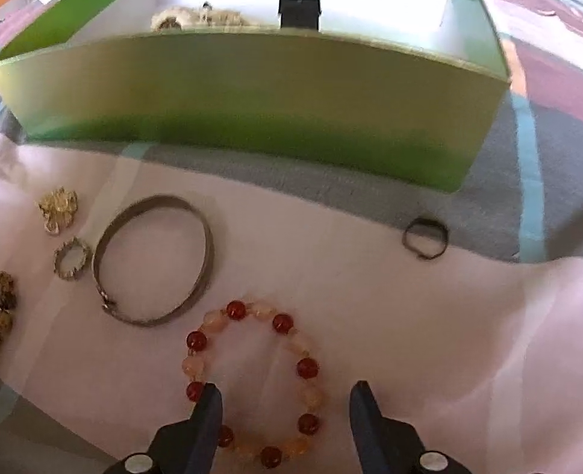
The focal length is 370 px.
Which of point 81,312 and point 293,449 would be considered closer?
point 293,449

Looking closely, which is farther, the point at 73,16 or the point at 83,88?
the point at 73,16

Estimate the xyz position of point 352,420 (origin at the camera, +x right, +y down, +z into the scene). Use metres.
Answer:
(0.020, 0.060, 0.110)

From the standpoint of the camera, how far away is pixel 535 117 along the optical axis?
21.0cm

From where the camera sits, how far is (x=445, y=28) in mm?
244

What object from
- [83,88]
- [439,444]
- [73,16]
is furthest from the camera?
[73,16]

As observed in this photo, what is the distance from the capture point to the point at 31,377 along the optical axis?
0.128 meters

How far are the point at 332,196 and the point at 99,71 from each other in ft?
0.426

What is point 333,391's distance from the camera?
125 mm

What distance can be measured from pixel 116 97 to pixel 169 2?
0.700 feet

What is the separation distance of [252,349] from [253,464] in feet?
0.141

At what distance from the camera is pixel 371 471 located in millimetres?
78

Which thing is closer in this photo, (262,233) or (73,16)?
(262,233)

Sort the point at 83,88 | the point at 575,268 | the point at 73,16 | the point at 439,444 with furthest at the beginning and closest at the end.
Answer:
the point at 73,16 → the point at 83,88 → the point at 575,268 → the point at 439,444

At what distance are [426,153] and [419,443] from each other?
12.2cm

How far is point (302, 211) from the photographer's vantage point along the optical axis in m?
0.166

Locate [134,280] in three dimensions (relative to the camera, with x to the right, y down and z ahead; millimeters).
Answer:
(-68, 17, 151)

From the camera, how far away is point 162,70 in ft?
0.484

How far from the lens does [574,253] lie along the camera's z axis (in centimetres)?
14.3

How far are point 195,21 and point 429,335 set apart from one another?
0.229 m

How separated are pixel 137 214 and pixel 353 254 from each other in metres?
0.103

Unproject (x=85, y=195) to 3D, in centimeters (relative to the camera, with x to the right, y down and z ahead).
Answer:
(-11.0, -2.6, 17.7)

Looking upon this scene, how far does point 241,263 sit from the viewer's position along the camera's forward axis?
0.153 metres
